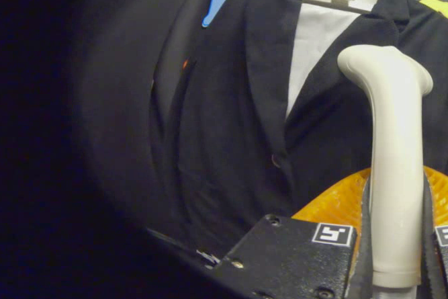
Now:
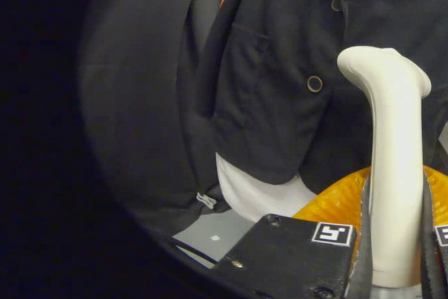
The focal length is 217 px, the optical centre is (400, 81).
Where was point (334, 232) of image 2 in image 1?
on the gripper
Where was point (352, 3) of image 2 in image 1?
[293, 159]
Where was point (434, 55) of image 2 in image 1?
hidden
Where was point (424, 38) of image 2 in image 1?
hidden
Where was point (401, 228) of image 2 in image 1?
on the gripper
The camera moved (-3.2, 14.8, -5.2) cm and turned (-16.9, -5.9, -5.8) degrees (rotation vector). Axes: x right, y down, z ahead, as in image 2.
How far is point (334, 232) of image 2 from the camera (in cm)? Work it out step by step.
Match in image 1: it moves with the camera, so can't triangulate
Depth by eye ≈ 5.5 cm
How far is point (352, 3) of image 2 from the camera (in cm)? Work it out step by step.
Match in image 1: (293, 159)
Lens distortion: too large to triangulate
Depth by eye ≈ 28.1 cm
